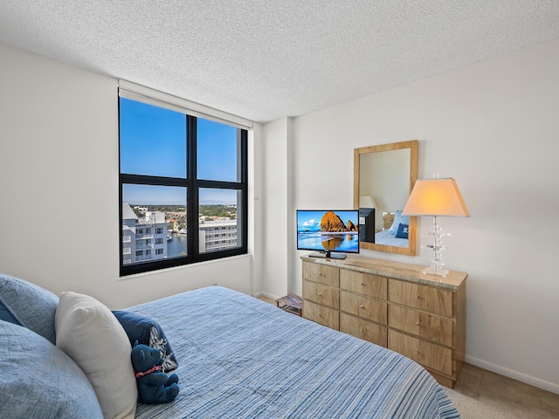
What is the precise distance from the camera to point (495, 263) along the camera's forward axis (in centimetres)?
221

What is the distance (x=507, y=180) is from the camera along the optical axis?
2.15 m

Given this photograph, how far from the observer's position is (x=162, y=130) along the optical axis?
10.3ft

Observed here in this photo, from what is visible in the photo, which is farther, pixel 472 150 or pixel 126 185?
pixel 126 185

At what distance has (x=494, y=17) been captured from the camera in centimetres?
173

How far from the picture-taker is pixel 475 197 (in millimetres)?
2301

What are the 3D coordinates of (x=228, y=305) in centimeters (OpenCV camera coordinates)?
(-39, 72, 202)

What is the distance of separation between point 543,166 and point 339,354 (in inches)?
81.8

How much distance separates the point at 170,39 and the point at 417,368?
258cm

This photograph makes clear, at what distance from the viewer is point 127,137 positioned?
287 cm

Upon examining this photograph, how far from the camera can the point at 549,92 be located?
78.4 inches

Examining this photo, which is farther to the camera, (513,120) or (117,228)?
(117,228)

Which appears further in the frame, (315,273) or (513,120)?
(315,273)

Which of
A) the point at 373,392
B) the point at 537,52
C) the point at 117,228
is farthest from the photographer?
the point at 117,228

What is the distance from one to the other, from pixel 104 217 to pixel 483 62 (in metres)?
3.63

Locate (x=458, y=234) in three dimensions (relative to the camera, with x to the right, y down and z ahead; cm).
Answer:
(160, 22, 240)

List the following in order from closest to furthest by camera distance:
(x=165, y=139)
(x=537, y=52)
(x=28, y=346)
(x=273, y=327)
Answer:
1. (x=28, y=346)
2. (x=273, y=327)
3. (x=537, y=52)
4. (x=165, y=139)

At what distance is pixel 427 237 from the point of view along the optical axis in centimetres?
258

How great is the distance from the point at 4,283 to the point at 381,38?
100.0 inches

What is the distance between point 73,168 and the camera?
2.36m

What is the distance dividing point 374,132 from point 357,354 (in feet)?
7.59

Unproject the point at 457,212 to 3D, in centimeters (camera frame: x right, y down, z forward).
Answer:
(135, 2, 203)

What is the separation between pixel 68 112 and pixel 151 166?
87cm
